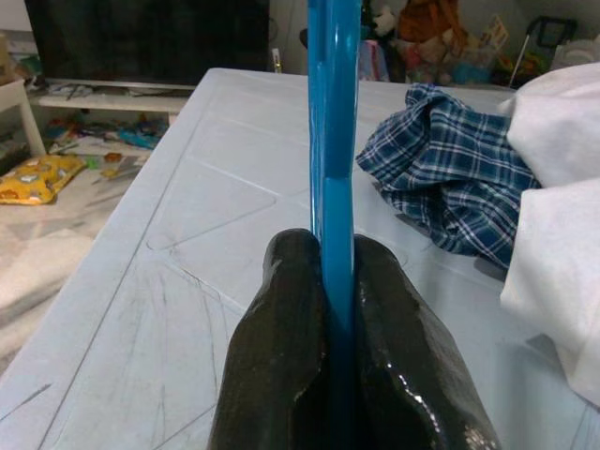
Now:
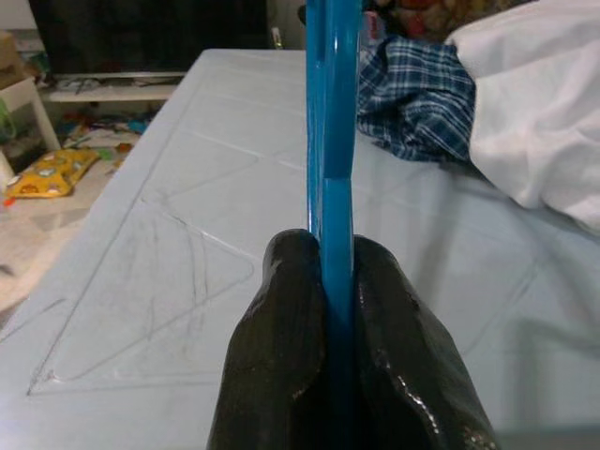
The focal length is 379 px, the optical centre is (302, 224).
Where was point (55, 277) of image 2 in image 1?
[40, 350]
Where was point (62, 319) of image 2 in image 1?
[45, 416]
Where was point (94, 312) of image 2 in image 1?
[87, 407]
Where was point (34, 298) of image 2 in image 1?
[10, 383]
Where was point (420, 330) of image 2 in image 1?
on the gripper
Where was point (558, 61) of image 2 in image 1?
out of view
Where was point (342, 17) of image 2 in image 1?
on the gripper
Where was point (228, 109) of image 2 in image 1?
[238, 137]
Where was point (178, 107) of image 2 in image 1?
[185, 132]
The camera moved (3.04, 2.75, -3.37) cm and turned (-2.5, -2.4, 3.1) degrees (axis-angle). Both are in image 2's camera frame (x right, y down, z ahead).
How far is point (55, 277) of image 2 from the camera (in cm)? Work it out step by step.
Match in image 1: (40, 350)
Lens distortion: small
Corrected for the turn = (40, 350) rotated by (2.5, 2.4, -3.1) degrees = (73, 342)
Disparity in y = 342 − 277 = 65 px
Pixels from centre = 342 − 224 = 118 px
Depth = (focal length × move down − pixels from centre × move ahead) ÷ disparity = (379 × 2.75 − 118 × (-3.37)) ÷ 65 = (1042.25 − (-397.66)) ÷ 65 = 1439.91 ÷ 65 = 22.2 cm
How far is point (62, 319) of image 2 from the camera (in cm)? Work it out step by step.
Match in image 1: (45, 416)
Lens distortion: small
Corrected for the turn = (45, 416) rotated by (2.5, 2.4, -3.1) degrees = (82, 403)
Disparity in y = 403 − 319 = 84 px
Pixels from centre = 403 − 224 = 179 px
Depth = (focal length × move down − pixels from centre × move ahead) ÷ disparity = (379 × 2.75 − 179 × (-3.37)) ÷ 84 = (1042.25 − (-603.23)) ÷ 84 = 1645.48 ÷ 84 = 19.6 cm
